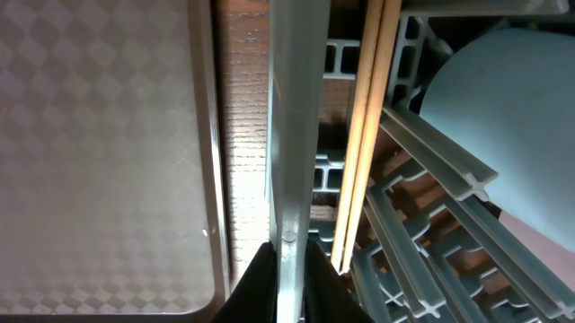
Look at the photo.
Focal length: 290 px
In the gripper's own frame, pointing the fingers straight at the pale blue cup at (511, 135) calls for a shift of 7.4 centimetres right and 3.9 centimetres up.
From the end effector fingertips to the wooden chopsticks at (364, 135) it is 8.4 centimetres.
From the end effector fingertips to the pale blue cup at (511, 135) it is 8.6 centimetres.
